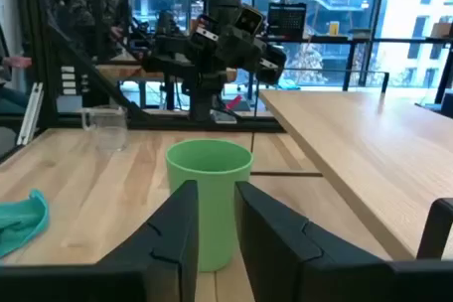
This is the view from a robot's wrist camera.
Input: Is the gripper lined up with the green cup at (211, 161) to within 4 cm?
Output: no
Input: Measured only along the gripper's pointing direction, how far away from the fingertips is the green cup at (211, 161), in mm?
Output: 243 mm forward.
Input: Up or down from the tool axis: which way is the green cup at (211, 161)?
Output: Down.
